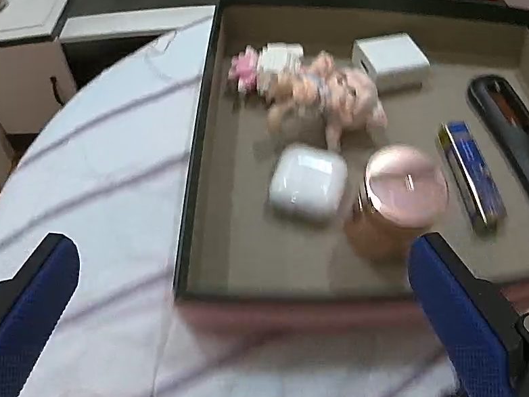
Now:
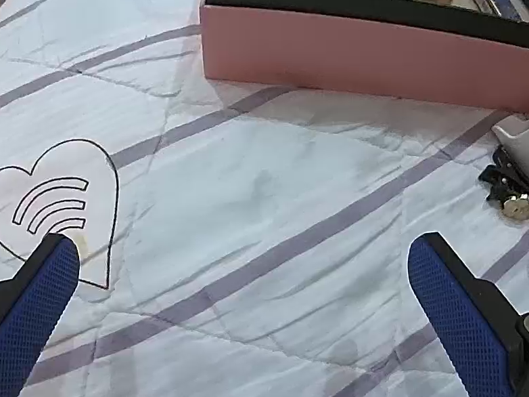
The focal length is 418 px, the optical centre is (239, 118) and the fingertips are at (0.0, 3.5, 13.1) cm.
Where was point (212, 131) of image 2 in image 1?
[196, 389]
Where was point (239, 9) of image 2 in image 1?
[209, 303]
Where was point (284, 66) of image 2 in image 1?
[257, 326]
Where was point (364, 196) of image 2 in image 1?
out of view
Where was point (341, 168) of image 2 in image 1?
out of view
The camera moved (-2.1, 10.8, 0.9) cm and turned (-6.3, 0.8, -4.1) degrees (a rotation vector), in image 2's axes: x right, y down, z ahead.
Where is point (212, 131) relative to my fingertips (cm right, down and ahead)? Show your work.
In image 1: (196, 389)
Lens distortion: too large to triangulate
Estimated depth ≈ 18.4 cm
Right of the camera = (x − centre x) × depth / focal length = (212 − 239) × 18.4 / 418 = -1.2 cm
Down from the camera = (y − centre y) × depth / focal length = (131 − 118) × 18.4 / 418 = 0.6 cm
From the fingertips = (right, down, depth) − fingertips = (-1.2, 0.6, 18.4) − (0.0, 3.5, 13.1) = (-1.2, -2.9, 5.3) cm
Between the fingers? no
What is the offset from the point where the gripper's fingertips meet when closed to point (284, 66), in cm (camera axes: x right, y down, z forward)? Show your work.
In image 1: (257, 326)
Lens distortion: too large to triangulate
Estimated depth ≈ 19.2 cm
Right of the camera = (x − centre x) × depth / focal length = (284 − 239) × 19.2 / 418 = 2.1 cm
Down from the camera = (y − centre y) × depth / focal length = (66 − 118) × 19.2 / 418 = -2.4 cm
From the fingertips = (right, down, depth) − fingertips = (2.1, -2.4, 19.2) − (0.0, 3.5, 13.1) = (2.1, -5.9, 6.1) cm
Between the fingers? no
